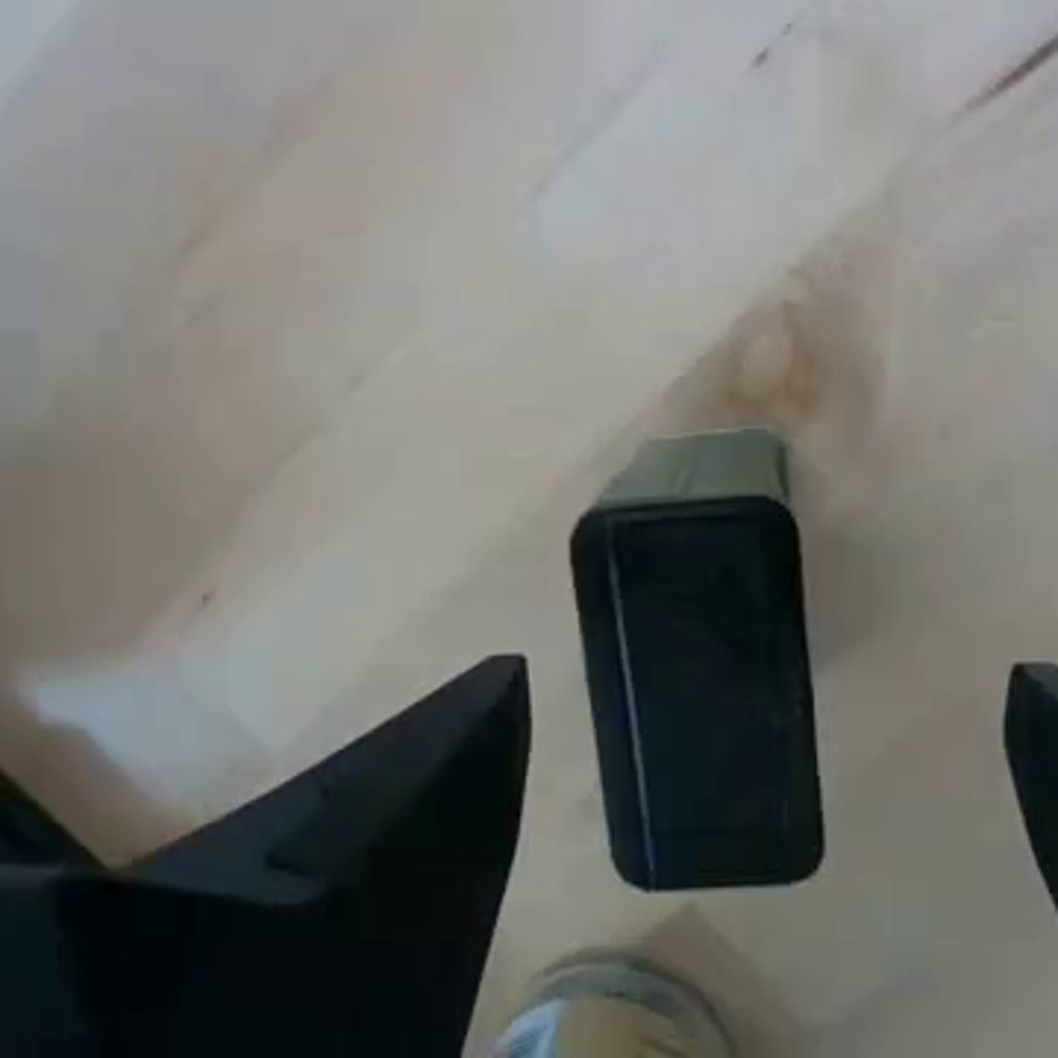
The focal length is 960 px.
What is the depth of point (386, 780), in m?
0.074
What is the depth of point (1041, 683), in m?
0.098
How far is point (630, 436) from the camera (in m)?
0.207
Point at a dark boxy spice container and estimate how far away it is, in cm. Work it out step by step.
Position in the image: (686, 542)
Endpoints: (585, 672), (808, 652)
Size in the image = sqrt((808 - 585)**2 + (672 - 652)**2) = 224 px
Actual size ~ 3.2 cm
Depth = focal length * actual size / size in the image = 960 * 3.2 / 224 = 13.7 cm
